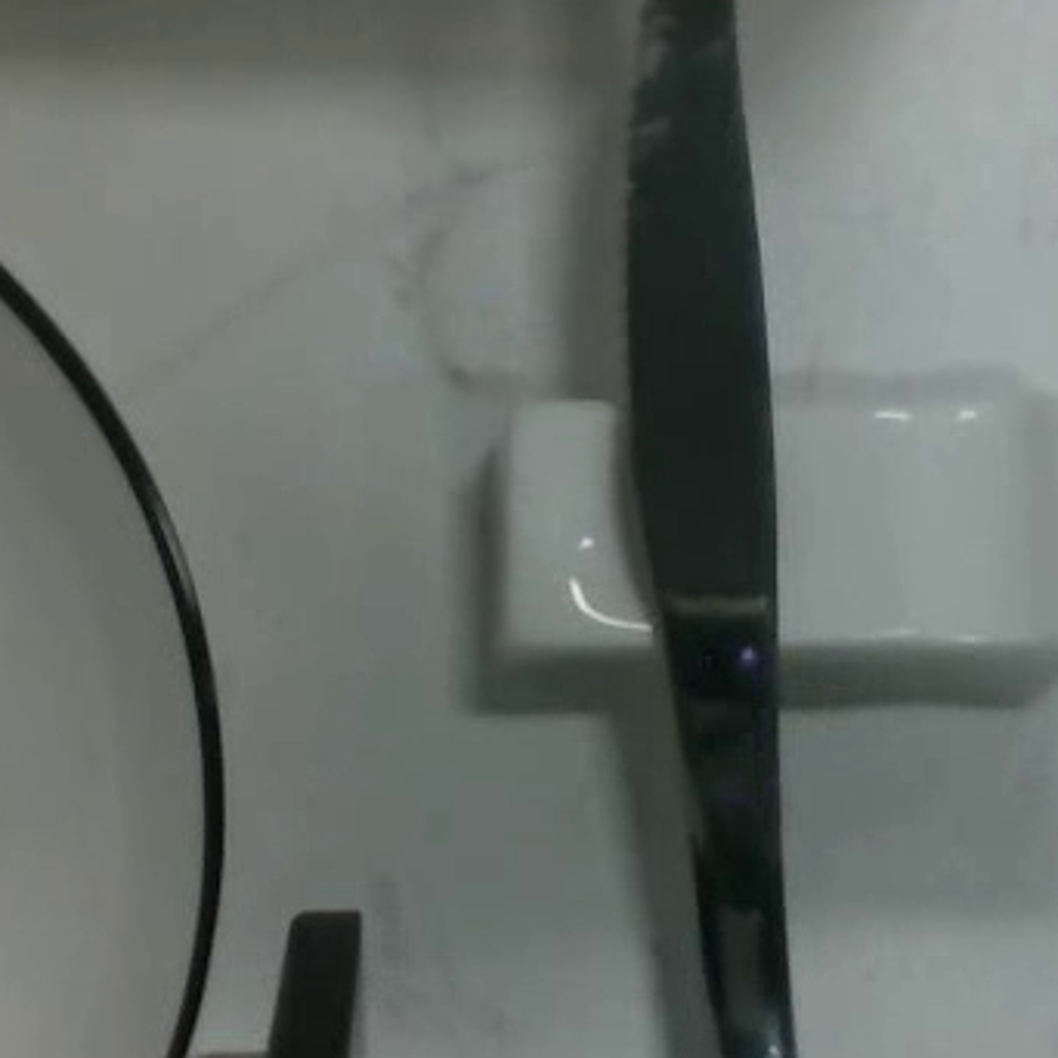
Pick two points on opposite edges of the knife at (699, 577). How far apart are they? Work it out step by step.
True size ≈ 1.5 cm
Edge pixels: (648, 580), (778, 573)
Size in the image = √((778 − 648)² + (580 − 573)²) = 130 px
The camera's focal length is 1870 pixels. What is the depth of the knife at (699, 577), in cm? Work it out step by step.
Distance = focal length × true size / size in the image = 1870 × 1.5 / 130 = 21.6 cm
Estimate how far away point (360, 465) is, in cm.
23.6
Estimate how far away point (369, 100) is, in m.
0.243
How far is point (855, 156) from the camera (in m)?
0.240
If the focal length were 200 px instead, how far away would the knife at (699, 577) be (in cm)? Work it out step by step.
Distance = focal length × true size / size in the image = 200 × 1.5 / 130 = 2.3 cm
